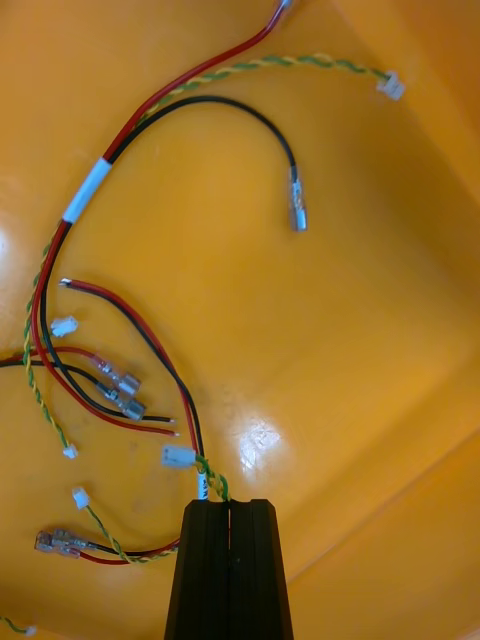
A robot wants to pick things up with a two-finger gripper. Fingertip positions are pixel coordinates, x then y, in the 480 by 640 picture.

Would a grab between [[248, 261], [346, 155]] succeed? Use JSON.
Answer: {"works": false, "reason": "slips"}

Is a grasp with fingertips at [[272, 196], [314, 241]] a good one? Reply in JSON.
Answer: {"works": false, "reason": "slips"}

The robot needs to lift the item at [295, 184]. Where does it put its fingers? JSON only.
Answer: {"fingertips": [[226, 218], [362, 201]]}

